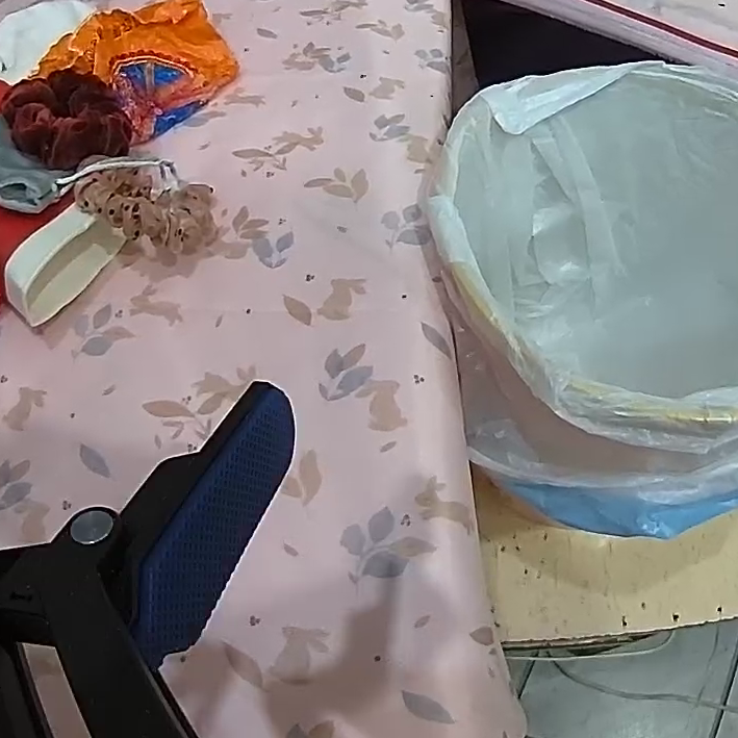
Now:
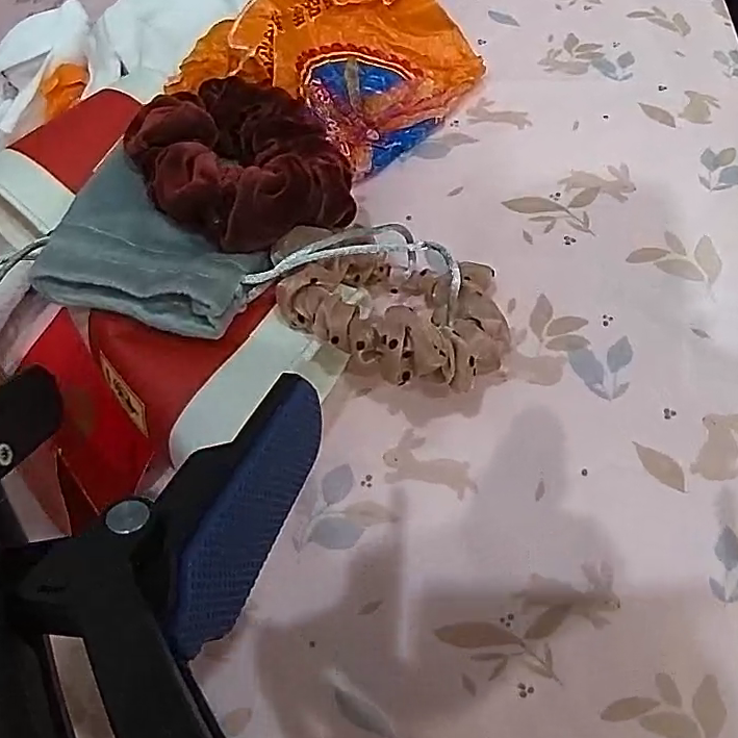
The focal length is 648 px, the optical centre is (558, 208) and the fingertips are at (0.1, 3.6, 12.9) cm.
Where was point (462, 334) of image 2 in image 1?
[176, 215]
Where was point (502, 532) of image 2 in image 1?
[192, 346]
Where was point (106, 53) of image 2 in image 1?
out of view
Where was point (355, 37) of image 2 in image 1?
[154, 46]
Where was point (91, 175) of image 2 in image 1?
out of view
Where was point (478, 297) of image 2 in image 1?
[193, 199]
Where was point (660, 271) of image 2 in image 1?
[325, 192]
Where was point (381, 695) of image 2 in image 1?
[106, 448]
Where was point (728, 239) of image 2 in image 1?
[378, 172]
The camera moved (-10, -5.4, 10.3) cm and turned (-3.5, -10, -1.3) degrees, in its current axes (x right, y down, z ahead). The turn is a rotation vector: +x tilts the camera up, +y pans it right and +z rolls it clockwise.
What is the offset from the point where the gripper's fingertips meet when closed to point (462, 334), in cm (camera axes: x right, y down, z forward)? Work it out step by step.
Same point in image 1: (176, 215)
Lens distortion: significant, but it mostly cancels in the depth
Without the rotation = (176, 215) rotated by (3.5, 10, 1.3) degrees = (315, 170)
Parallax in y = 170 - 334 = -164 px
Pixels from centre = 170 - 208 = -38 px
Depth = (focal length * move down - pixels from centre * move ahead) / parallax = (648 * (-5.4) - (-38) * 10.3) / (-164) = (-3499.2 - (-391.4)) / (-164) = -3107.8 / (-164) = 19.0 cm
Right of the camera = (x - centre x) * depth / focal length = (462 - 558) * 19.0 / 648 = -2.8 cm
Down from the camera = (y - centre y) * depth / focal length = (334 - 208) * 19.0 / 648 = 3.7 cm
From the fingertips = (right, down, depth) - fingertips = (-2.8, 3.7, 19.0) - (0.1, 3.6, 12.9) = (-2.9, 0.1, 6.1) cm
Would the fingertips close on that exact spot? no
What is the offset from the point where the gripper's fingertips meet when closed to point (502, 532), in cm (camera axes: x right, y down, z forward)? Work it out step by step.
Same point in image 1: (192, 346)
Lens distortion: significant, but it mostly cancels in the depth
Without the rotation = (192, 346) rotated by (3.5, 10, 1.3) degrees = (330, 290)
Parallax in y = 290 - 532 = -242 px
Pixels from centre = 290 - 208 = 82 px
Depth = (focal length * move down - pixels from centre * move ahead) / parallax = (648 * (-5.4) - 82 * 10.3) / (-242) = (-3499.2 - 844.6) / (-242) = -4343.8 / (-242) = 17.9 cm
Right of the camera: about -1.7 cm
Down from the camera: about 9.9 cm
From the fingertips = (right, down, depth) - fingertips = (-1.7, 9.9, 17.9) - (0.1, 3.6, 12.9) = (-1.8, 6.3, 5.0) cm
Would the fingertips close on that exact spot? no
